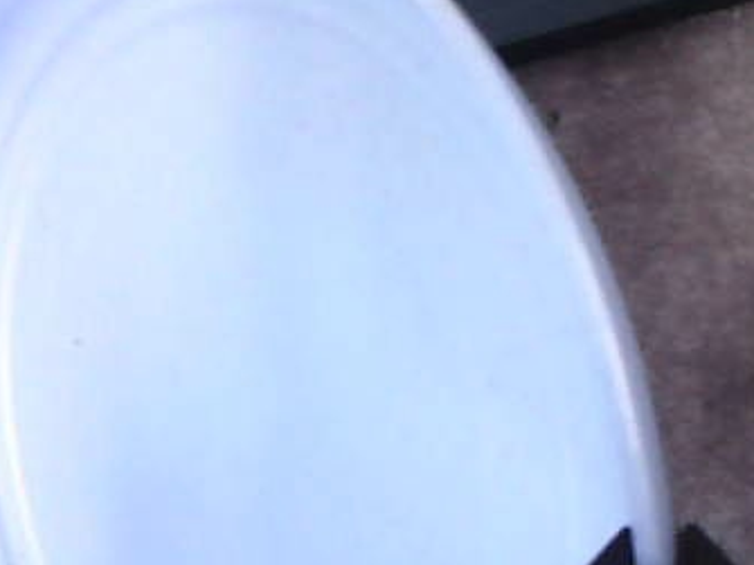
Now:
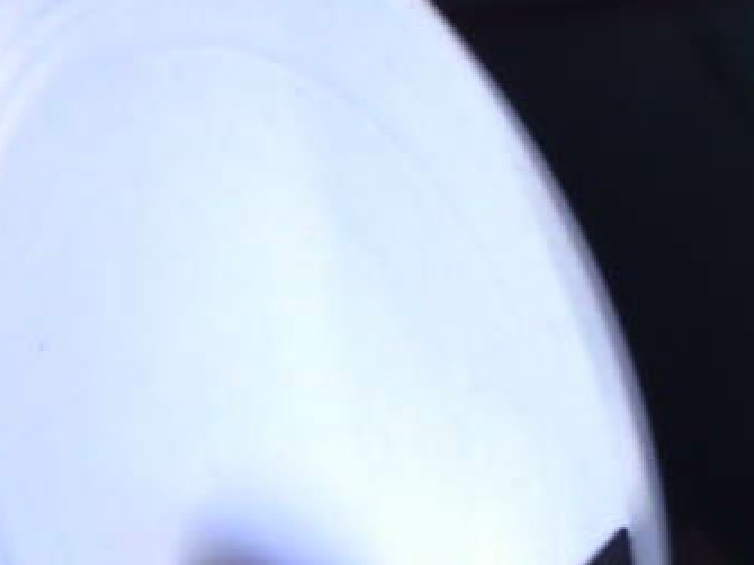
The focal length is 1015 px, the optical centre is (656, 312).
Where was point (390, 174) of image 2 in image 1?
out of view
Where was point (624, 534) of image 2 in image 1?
on the gripper
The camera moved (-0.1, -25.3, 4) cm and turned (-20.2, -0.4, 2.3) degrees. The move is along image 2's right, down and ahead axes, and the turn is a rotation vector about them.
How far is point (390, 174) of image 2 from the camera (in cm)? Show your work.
Match in image 1: out of view, so can't triangulate
Depth by eye ≈ 14.4 cm
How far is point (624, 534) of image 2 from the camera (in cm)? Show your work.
Match in image 1: it moves with the camera, so can't triangulate
Depth by eye ≈ 12.0 cm
